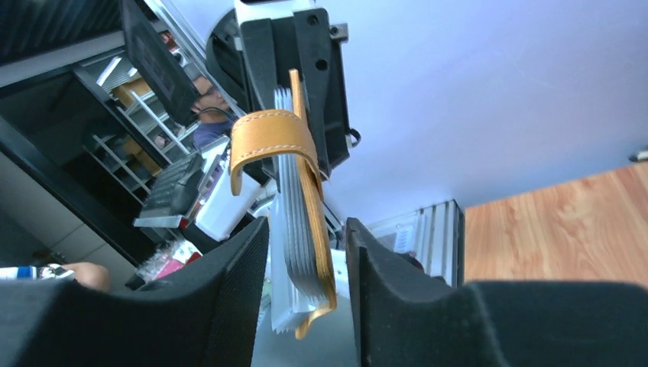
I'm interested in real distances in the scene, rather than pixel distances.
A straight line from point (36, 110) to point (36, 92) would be 0.22 m long.
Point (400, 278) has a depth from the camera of 0.08 m.
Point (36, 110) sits 3.59 m from the camera.
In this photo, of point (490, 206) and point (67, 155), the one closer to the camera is point (490, 206).
